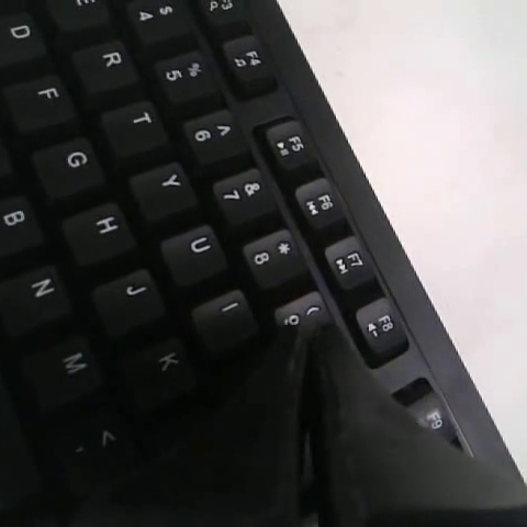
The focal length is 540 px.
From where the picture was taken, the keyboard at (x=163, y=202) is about 14.2 cm away.
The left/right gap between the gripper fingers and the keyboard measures 3.7 cm left.
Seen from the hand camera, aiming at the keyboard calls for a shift up.
